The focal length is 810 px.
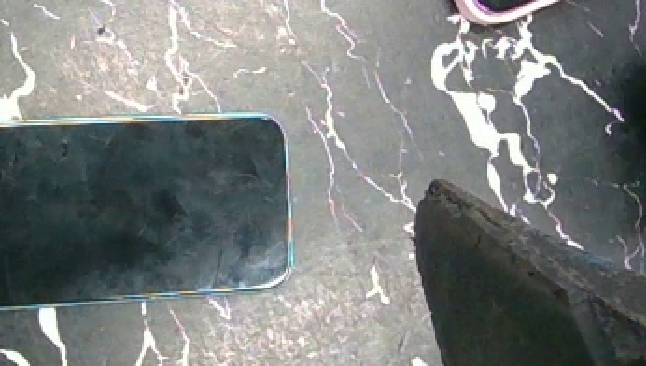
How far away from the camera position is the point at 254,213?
12.63 inches

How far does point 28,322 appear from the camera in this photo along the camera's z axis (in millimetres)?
301

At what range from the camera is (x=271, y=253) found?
0.323m

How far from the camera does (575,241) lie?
1.215 feet

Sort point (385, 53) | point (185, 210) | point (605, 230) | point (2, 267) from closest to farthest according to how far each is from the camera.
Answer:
point (2, 267)
point (185, 210)
point (385, 53)
point (605, 230)

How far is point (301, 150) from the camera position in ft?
1.098

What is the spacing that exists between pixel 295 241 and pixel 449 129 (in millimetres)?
82

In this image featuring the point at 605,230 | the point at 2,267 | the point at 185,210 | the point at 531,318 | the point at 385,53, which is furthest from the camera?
the point at 605,230

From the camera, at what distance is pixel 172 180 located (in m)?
0.311

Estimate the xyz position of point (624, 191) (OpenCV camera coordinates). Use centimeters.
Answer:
(12.8, 0.2, 37.8)

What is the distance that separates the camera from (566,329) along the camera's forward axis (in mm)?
100

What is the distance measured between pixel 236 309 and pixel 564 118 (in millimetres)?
165

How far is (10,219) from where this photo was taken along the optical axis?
292 mm

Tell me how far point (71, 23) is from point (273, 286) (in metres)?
0.133

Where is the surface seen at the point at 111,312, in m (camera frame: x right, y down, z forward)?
(-0.082, 0.050, 0.310)

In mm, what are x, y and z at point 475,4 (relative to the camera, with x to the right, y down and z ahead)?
(63, -75, 348)

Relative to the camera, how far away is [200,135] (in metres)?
0.315

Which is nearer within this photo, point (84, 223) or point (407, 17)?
point (84, 223)

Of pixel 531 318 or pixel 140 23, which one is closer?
pixel 531 318

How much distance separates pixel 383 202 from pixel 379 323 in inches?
1.93

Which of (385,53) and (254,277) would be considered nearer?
(254,277)

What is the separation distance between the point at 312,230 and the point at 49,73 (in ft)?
0.404

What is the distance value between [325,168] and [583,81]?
0.407ft
